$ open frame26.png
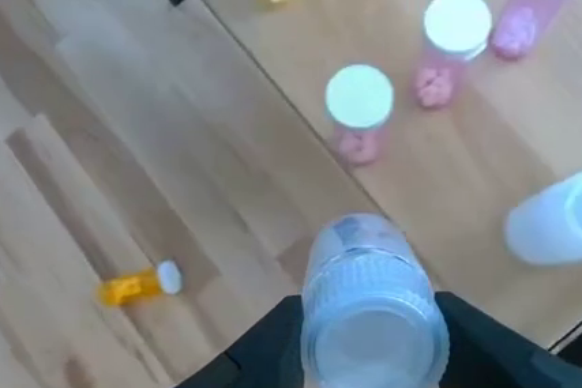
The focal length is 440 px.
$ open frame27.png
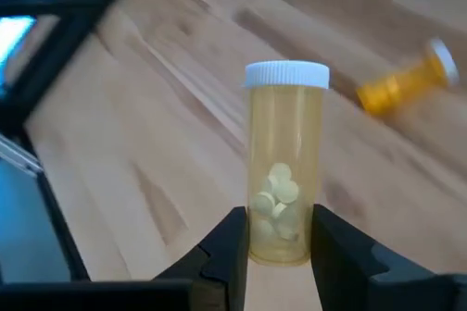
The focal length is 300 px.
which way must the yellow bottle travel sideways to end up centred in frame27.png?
left

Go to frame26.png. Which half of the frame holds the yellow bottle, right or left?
left

